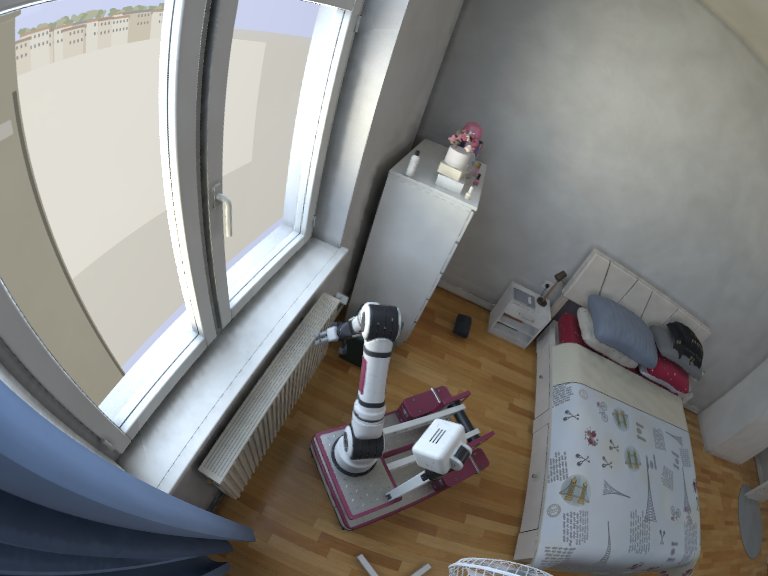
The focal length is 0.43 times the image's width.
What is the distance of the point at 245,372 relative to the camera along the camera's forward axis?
1085 mm

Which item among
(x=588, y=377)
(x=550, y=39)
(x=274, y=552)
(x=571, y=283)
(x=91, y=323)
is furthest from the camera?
(x=91, y=323)

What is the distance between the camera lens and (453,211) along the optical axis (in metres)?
1.631

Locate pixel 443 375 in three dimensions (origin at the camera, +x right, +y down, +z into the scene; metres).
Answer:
(0.436, 0.641, 2.327)

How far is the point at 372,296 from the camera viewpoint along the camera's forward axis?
218.9 centimetres

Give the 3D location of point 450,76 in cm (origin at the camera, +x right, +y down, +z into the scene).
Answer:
(45.4, -144.4, 189.7)

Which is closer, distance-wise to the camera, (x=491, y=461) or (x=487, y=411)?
(x=491, y=461)

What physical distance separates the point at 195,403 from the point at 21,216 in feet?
23.920

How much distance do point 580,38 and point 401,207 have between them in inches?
66.07

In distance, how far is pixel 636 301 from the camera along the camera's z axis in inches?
87.91

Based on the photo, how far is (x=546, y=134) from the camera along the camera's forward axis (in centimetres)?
190.8

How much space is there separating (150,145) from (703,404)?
20.494 metres

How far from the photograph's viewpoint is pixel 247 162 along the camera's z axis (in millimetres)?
21483

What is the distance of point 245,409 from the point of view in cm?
111.4

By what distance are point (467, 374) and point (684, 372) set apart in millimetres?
2112

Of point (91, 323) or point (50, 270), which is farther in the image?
point (91, 323)

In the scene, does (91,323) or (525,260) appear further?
(91,323)

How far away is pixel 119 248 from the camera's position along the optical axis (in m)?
12.903

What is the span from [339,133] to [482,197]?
1417mm

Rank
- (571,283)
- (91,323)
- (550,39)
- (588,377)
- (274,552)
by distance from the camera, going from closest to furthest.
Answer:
(274,552), (550,39), (588,377), (571,283), (91,323)

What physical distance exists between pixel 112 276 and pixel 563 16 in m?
17.302

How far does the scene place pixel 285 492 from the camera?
58.26 inches

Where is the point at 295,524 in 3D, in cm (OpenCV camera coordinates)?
(-46.2, 123.5, 136.8)
